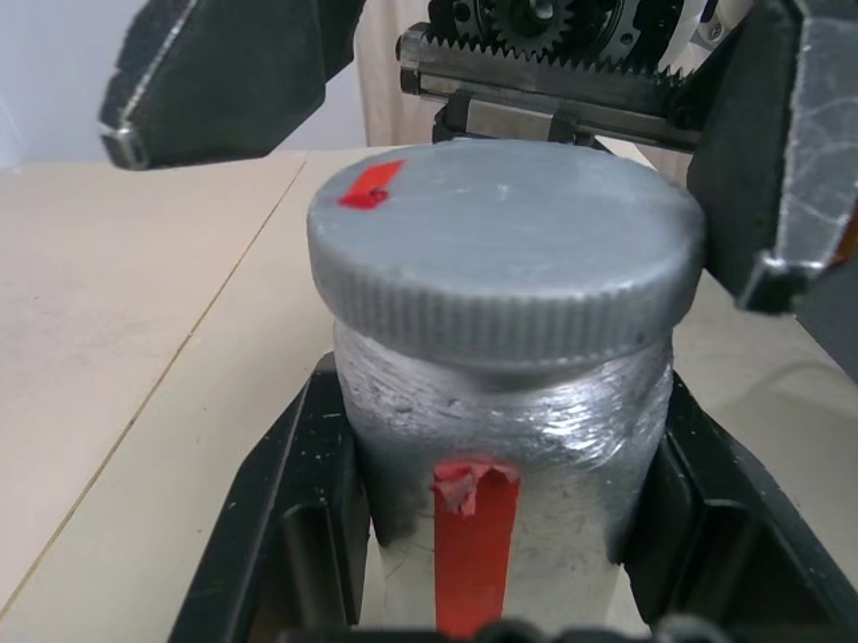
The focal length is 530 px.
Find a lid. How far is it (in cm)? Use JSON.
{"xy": [443, 233], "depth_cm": 5.6}
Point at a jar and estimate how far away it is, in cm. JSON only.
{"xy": [507, 508], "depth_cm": 6.1}
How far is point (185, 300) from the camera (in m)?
0.343
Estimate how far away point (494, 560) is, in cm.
6.6
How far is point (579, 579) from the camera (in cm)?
7.1
